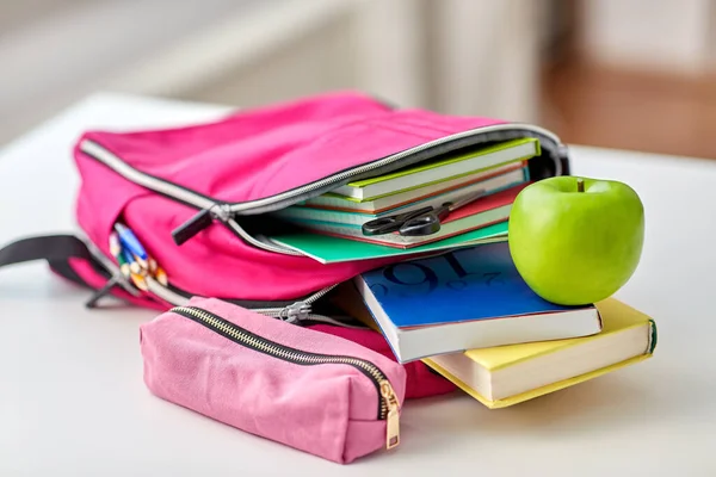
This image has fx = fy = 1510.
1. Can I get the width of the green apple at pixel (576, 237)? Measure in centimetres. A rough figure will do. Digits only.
8
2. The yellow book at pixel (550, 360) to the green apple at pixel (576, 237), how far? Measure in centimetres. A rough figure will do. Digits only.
8
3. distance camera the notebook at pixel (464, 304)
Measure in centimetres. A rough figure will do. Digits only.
98
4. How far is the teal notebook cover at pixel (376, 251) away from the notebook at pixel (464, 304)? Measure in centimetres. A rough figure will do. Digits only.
8
